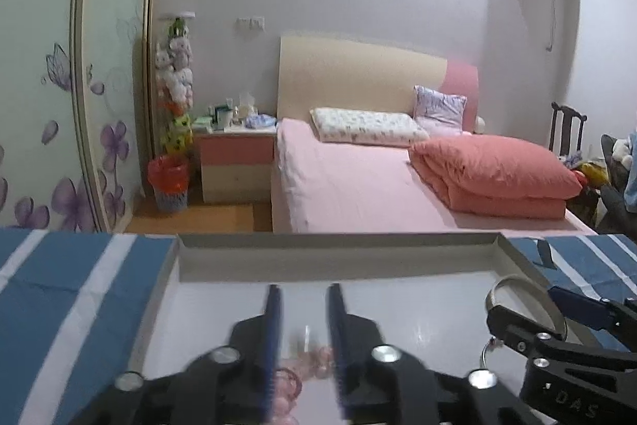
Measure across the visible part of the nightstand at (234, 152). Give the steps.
Real size: about 46.3 cm
Edge pixels: (234, 125), (236, 202)
Size in pixels = sqrt((236 - 234)^2 + (202 - 125)^2) = 77 px
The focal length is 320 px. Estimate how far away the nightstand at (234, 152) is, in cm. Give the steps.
Depth = focal length * real size / size in pixels = 320 * 46.3 / 77 = 192.4 cm
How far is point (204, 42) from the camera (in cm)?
173.7
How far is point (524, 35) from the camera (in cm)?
185.4
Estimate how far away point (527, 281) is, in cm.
24.9
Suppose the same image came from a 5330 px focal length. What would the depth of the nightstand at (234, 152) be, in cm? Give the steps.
Depth = focal length * real size / size in pixels = 5330 * 46.3 / 77 = 3204.9 cm
